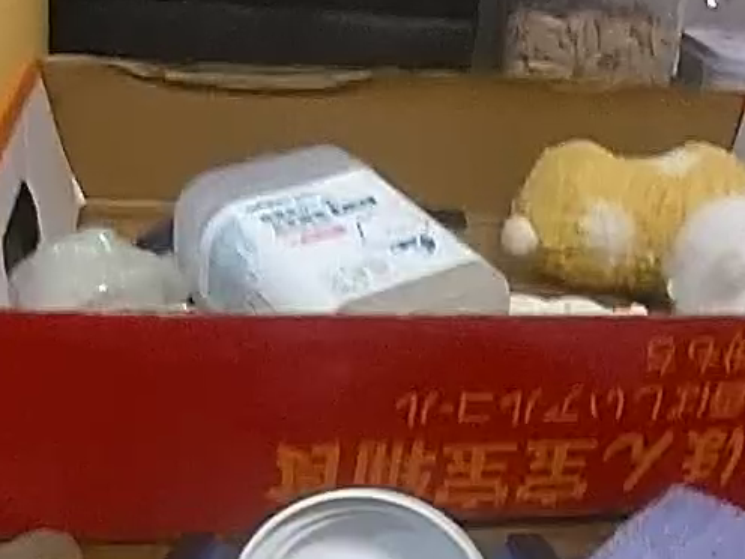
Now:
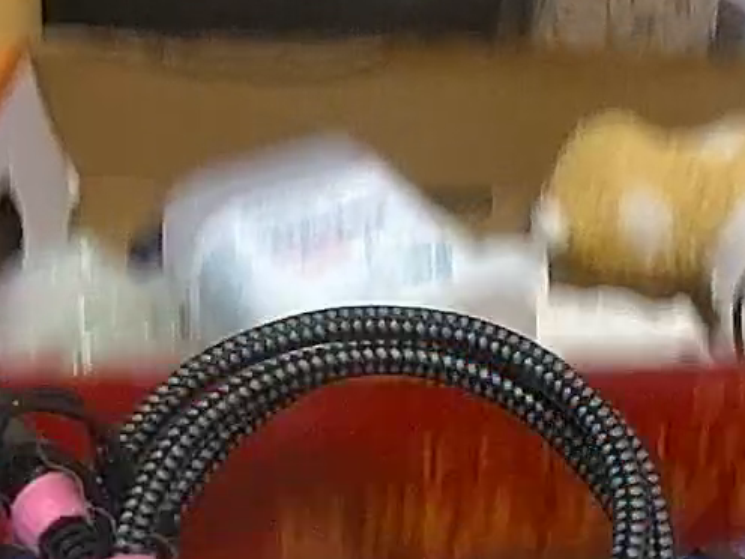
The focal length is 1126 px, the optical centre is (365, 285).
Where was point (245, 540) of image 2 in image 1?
[248, 486]
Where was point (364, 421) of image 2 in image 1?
[357, 374]
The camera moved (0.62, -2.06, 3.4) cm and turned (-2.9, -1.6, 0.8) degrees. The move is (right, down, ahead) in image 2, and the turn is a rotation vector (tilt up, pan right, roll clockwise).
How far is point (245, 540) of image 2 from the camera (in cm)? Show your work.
In image 1: (248, 486)
Lens distortion: small
With the camera's turn undone = (248, 486) rotated by (2.9, 1.6, -0.8) degrees = (283, 429)
Parallax in y = 429 − 540 = -111 px
Pixels from centre = 429 − 285 = 144 px
Depth = (focal length × move down − pixels from centre × move ahead) ÷ parallax = (1126 × (-2.06) − 144 × 3.4) ÷ (-111) = (-2319.56 − 489.6) ÷ (-111) = -2809.16 ÷ (-111) = 25.3 cm
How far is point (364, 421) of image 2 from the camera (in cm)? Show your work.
In image 1: (357, 374)
Lens distortion: small
With the camera's turn undone = (357, 374) rotated by (2.9, 1.6, -0.8) degrees = (389, 317)
Parallax in y = 317 − 421 = -104 px
Pixels from centre = 317 − 285 = 32 px
Depth = (focal length × move down − pixels from centre × move ahead) ÷ parallax = (1126 × (-2.06) − 32 × 3.4) ÷ (-104) = (-2319.56 − 108.8) ÷ (-104) = -2428.36 ÷ (-104) = 23.3 cm
